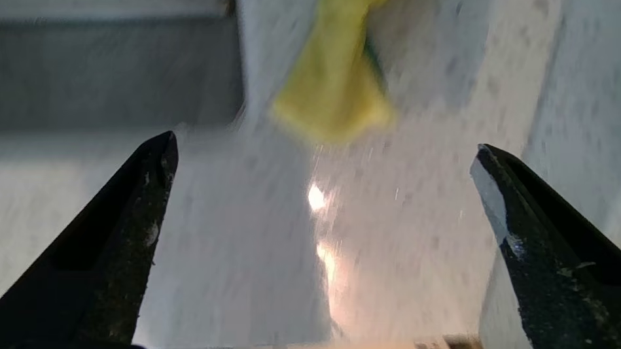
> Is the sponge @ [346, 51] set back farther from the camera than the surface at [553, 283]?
Yes.
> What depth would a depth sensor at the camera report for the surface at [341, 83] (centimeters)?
11.7
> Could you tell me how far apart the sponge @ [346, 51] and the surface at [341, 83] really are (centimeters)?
0.9
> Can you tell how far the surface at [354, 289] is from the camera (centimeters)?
17.6
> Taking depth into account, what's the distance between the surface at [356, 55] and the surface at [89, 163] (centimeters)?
10.8
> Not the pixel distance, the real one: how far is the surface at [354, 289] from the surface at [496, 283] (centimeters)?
6.0
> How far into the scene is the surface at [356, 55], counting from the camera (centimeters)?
11.7
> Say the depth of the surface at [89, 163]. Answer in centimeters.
15.6
